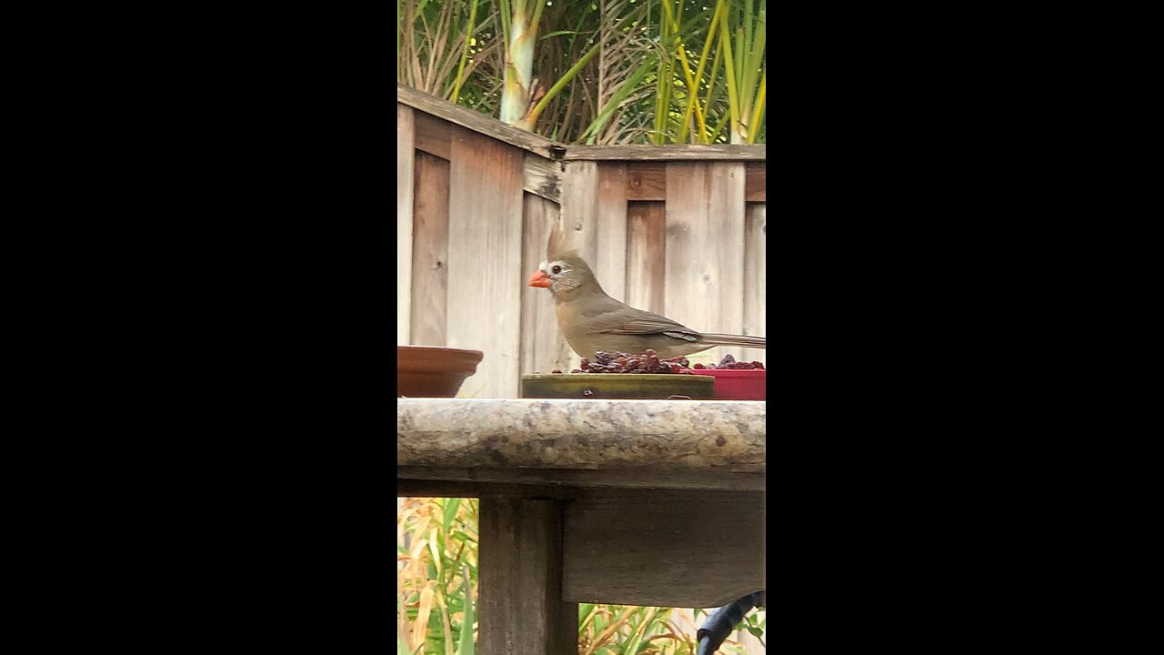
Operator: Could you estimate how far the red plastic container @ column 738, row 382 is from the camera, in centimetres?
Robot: Roughly 134.6 cm.
